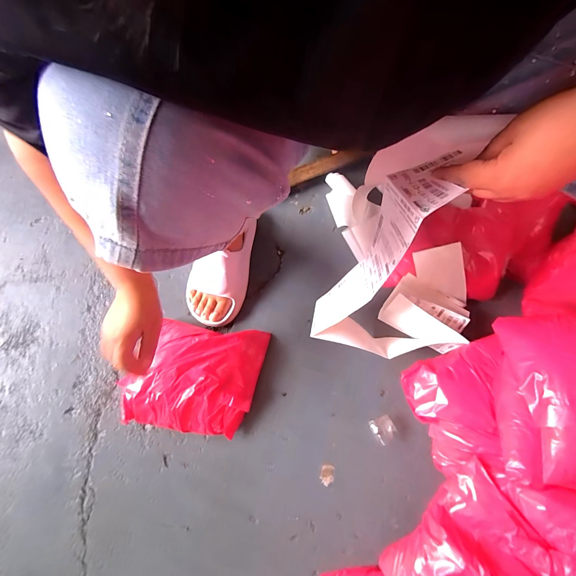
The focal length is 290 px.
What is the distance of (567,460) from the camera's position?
0.300 meters

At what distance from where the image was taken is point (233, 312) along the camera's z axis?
53.8 cm

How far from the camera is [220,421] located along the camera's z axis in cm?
46.5

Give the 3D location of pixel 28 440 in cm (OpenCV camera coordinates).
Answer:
(-44.2, 26.0, 49.4)

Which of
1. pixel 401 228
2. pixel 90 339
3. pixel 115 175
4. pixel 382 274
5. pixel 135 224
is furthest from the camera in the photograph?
pixel 90 339

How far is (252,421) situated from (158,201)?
1.401 ft

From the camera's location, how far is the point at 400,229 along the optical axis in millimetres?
317

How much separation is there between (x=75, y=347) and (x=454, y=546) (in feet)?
2.145

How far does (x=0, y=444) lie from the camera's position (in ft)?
1.625

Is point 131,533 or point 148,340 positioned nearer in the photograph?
point 148,340

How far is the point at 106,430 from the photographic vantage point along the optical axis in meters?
0.496

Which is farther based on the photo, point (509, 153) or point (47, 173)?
point (47, 173)

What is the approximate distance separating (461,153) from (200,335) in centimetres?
44.1

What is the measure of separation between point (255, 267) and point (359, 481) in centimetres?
41.3

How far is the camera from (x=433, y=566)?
34.7 cm

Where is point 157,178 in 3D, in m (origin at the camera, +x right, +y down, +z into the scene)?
(-0.073, -0.061, 0.161)

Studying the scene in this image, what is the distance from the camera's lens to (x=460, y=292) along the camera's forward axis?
51.8 cm

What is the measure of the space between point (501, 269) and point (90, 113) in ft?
2.006

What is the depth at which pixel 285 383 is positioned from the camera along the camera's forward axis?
516 mm

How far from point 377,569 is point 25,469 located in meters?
0.578

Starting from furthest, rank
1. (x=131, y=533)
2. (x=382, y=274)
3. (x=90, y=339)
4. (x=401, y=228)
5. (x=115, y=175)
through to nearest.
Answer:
(x=90, y=339)
(x=131, y=533)
(x=382, y=274)
(x=401, y=228)
(x=115, y=175)

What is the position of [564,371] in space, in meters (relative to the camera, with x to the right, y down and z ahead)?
(0.301, 0.091, 0.315)

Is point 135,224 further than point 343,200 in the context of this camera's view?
No
